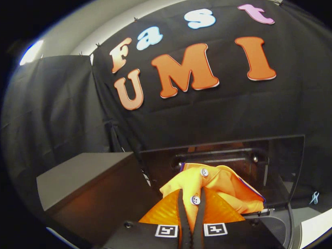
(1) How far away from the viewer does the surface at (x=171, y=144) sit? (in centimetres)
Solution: Approx. 92.7 centimetres.
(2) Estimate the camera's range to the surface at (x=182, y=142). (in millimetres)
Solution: Approx. 852 millimetres.
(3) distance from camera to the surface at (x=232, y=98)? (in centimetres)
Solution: Approx. 60.8 centimetres.
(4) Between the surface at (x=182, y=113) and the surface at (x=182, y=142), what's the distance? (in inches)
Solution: Approx. 8.8 inches.
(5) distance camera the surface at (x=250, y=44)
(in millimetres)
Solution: Approx. 457 millimetres.
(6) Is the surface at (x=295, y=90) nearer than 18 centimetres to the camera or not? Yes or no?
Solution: No.
